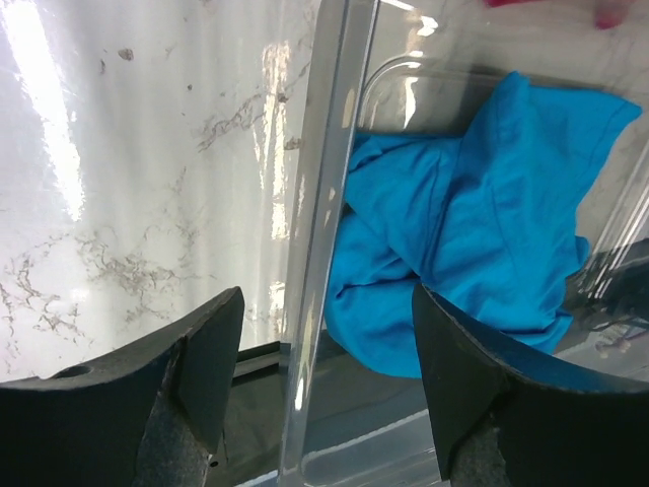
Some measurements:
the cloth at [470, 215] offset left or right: Right by 8.4 centimetres.
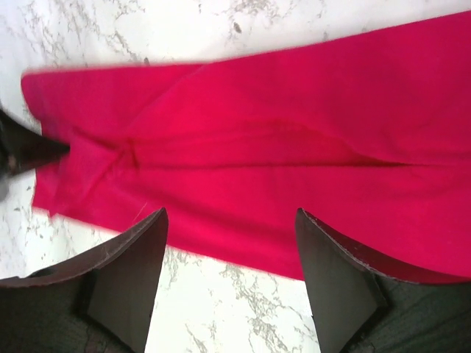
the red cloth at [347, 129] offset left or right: Right by 9.9 centimetres.
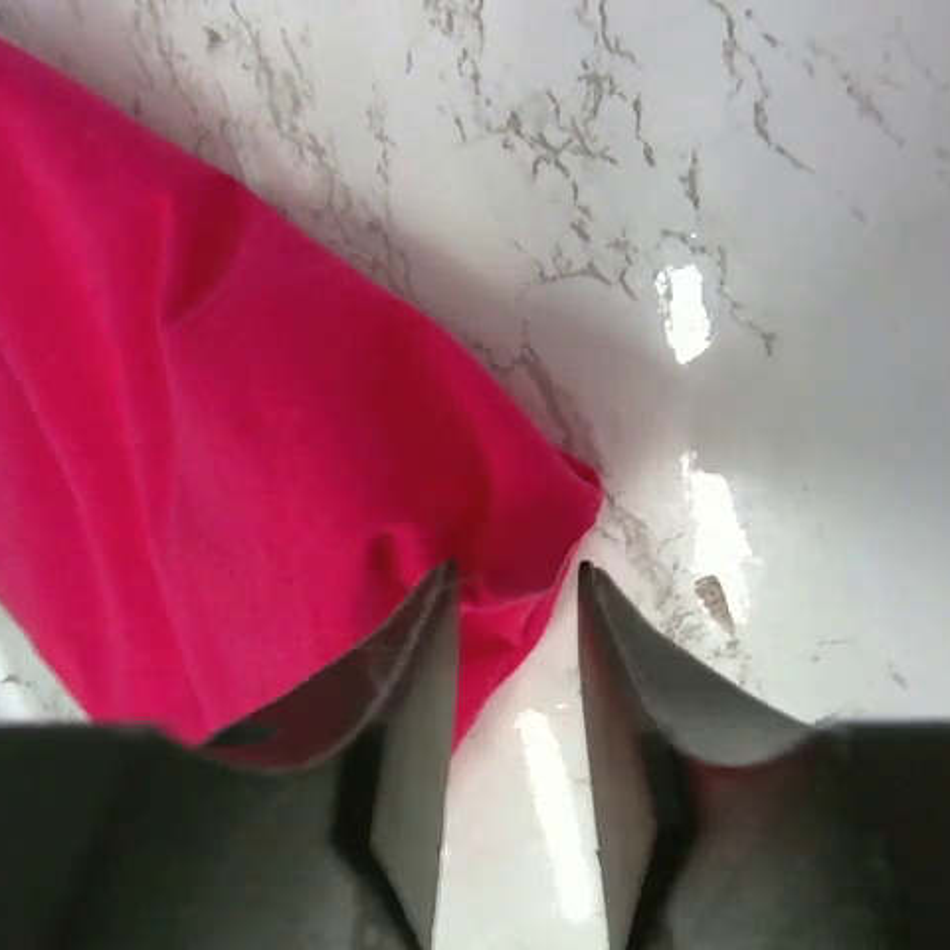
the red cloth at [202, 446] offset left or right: Left by 7.3 centimetres.
